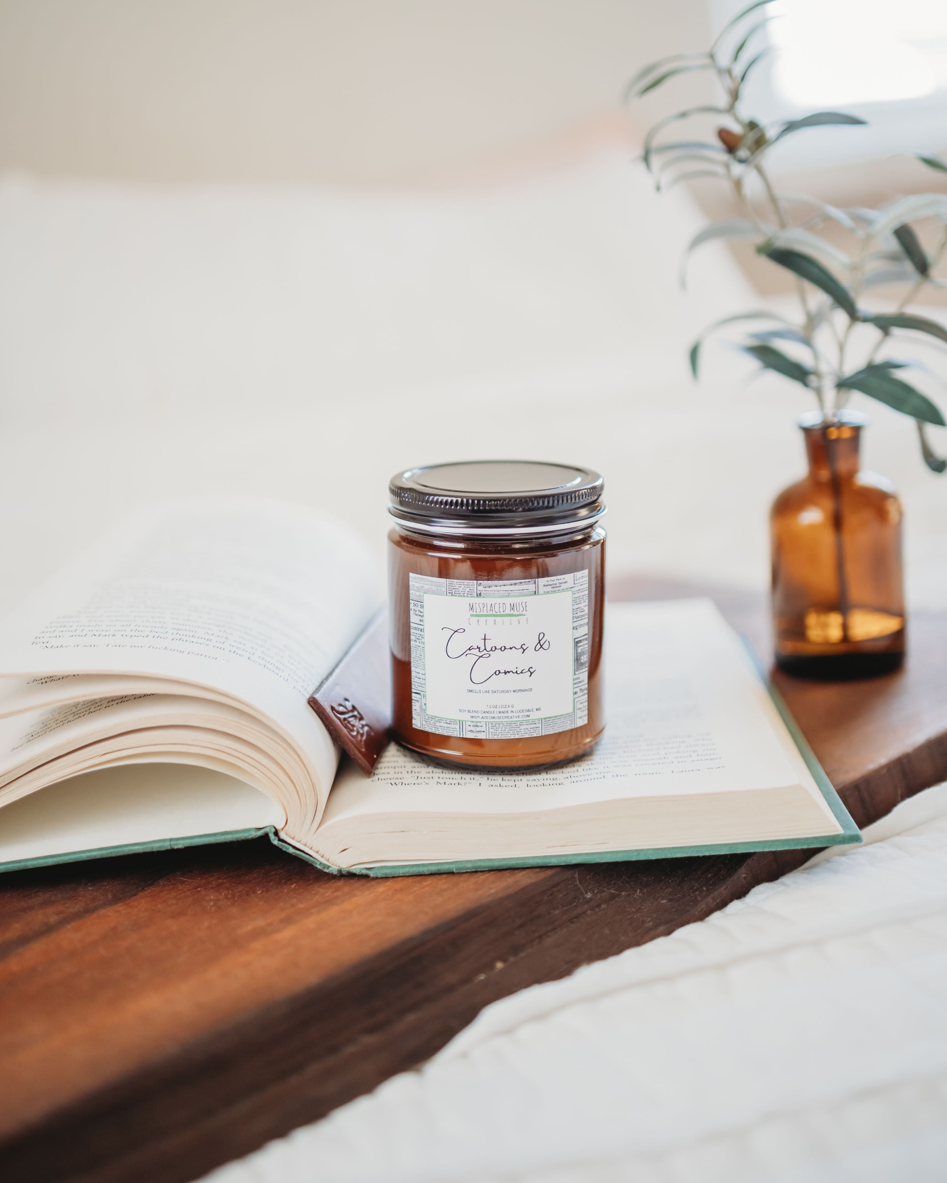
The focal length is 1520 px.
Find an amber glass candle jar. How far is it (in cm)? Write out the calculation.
Pixel: (497, 612)
Edges: (495, 460), (500, 765)
Size in pixels = sqrt((500 - 495)^2 + (765 - 460)^2) = 305 px
Actual size ≈ 10.2 cm
Distance = focal length * actual size / size in pixels = 1520 * 10.2 / 305 = 50.8 cm
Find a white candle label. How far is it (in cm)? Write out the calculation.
Pixel: (500, 657)
Edges: (412, 666), (587, 647)
Size in pixels = sqrt((587 - 412)^2 + (666 - 647)^2) = 176 px
Actual size ≈ 5.9 cm
Distance = focal length * actual size / size in pixels = 1520 * 5.9 / 176 = 51.0 cm
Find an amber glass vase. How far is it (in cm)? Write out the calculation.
Pixel: (837, 561)
Edges: (835, 419), (840, 677)
Size in pixels = sqrt((840 - 835)^2 + (677 - 419)^2) = 258 px
Actual size ≈ 10.6 cm
Distance = focal length * actual size / size in pixels = 1520 * 10.6 / 258 = 62.4 cm
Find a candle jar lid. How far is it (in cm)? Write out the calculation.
Pixel: (497, 498)
Edges: (391, 498), (601, 493)
Size in pixels = sqrt((601 - 391)^2 + (498 - 493)^2) = 210 px
Actual size ≈ 7.0 cm
Distance = focal length * actual size / size in pixels = 1520 * 7.0 / 210 = 50.7 cm
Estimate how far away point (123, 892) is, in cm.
48.2
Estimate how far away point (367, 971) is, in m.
0.445
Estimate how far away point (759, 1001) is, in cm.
44.3
